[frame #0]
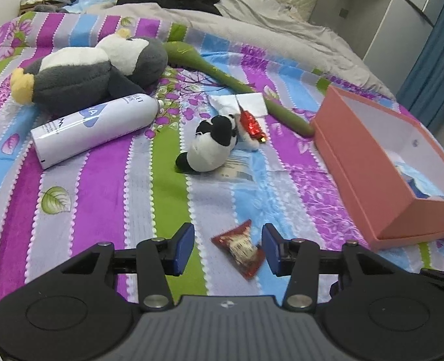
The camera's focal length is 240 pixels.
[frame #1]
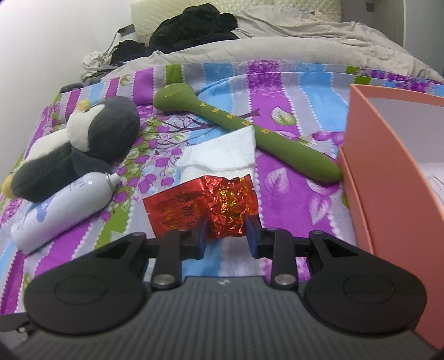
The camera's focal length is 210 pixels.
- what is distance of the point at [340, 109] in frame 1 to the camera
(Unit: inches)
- 13.2 in
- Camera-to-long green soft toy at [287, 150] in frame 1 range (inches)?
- 10.3 in
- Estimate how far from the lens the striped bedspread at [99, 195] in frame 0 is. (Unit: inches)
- 10.7 in
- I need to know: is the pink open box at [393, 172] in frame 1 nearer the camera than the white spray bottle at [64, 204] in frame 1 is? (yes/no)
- yes
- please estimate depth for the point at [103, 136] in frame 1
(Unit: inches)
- 11.6 in
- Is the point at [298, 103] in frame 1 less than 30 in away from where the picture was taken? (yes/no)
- yes
